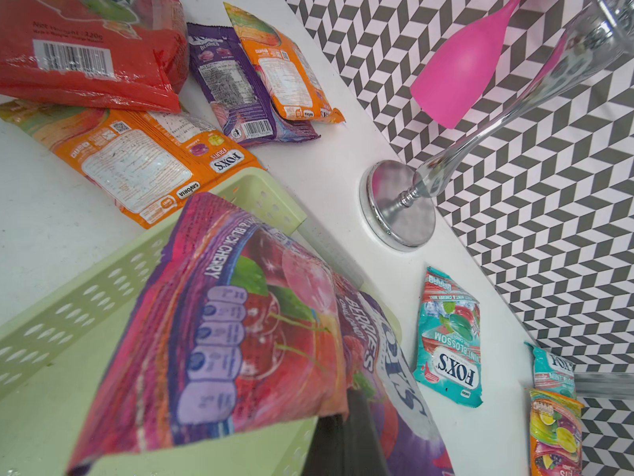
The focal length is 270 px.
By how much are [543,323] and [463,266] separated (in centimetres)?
18.8

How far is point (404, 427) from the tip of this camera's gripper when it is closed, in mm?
37

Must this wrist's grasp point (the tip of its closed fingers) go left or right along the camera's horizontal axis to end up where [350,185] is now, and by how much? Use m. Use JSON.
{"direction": "right", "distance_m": 0.047}

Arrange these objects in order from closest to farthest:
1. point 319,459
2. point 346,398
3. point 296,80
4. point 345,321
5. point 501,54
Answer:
point 319,459 → point 346,398 → point 345,321 → point 501,54 → point 296,80

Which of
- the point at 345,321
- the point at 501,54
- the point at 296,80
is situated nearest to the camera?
the point at 345,321

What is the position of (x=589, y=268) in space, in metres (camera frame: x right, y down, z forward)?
(0.432, 0.044, 0.405)

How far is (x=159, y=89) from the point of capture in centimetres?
26.6

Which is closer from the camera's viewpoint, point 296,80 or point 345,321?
point 345,321

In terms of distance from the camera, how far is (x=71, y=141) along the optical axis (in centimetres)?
23.8

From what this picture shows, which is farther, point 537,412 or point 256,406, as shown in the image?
point 537,412

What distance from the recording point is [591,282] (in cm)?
41.4

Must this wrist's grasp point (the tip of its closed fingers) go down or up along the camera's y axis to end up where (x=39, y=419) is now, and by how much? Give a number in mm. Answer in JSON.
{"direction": "down", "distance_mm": 62}

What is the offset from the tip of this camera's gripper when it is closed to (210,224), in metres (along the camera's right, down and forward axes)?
(-0.051, -0.059, 0.016)

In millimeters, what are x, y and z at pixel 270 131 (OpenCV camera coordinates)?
(-62, -136, 369)

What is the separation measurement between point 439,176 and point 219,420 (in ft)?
1.36

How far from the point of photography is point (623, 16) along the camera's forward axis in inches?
8.09

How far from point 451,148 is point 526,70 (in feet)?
0.43

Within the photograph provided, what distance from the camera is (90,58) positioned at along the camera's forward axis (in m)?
0.24

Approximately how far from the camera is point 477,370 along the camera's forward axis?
409 mm

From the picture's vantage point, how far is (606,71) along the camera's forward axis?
1.005ft

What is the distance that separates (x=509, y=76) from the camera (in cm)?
36.5

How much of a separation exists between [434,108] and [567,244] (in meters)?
0.30

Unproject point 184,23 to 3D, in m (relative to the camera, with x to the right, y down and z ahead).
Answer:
(-0.149, -0.224, 0.311)

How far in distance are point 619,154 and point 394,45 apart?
0.33 meters

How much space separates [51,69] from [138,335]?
276mm

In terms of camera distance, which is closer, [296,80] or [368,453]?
[368,453]

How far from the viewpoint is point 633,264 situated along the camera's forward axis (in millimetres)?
372
